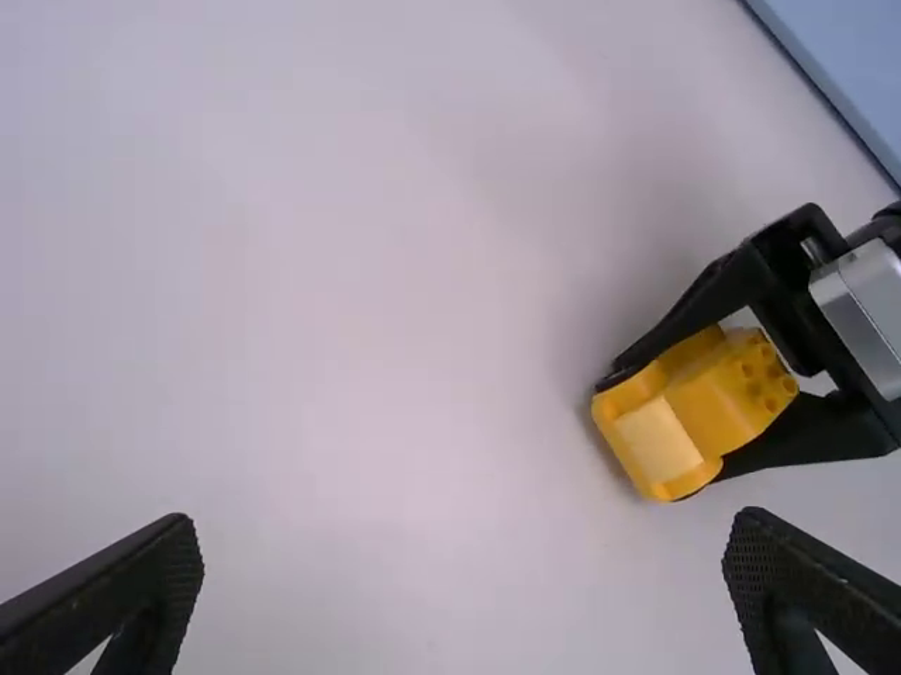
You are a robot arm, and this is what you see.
To line up with the yellow taxi, the gripper must shift right.
Looking down the gripper's axis, the fingertips are behind the yellow taxi by 117 mm.
